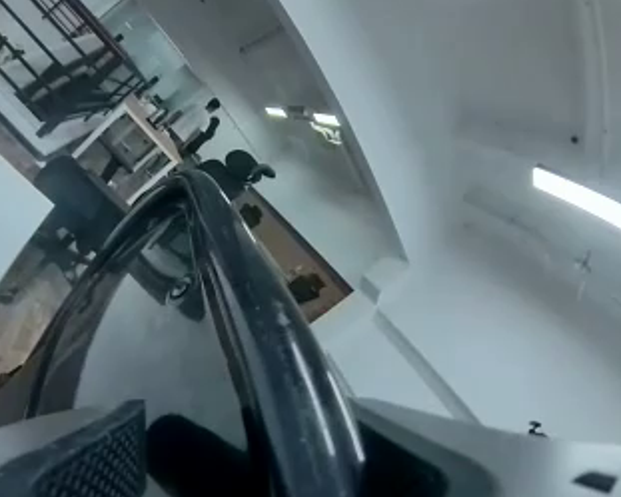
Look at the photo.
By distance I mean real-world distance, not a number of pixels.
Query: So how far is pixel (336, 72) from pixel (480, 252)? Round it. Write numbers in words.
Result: Two hundred eighty-one centimetres.
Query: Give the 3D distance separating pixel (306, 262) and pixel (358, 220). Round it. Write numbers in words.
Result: One hundred thirteen centimetres.
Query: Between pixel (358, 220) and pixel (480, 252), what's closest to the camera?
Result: Pixel (480, 252).
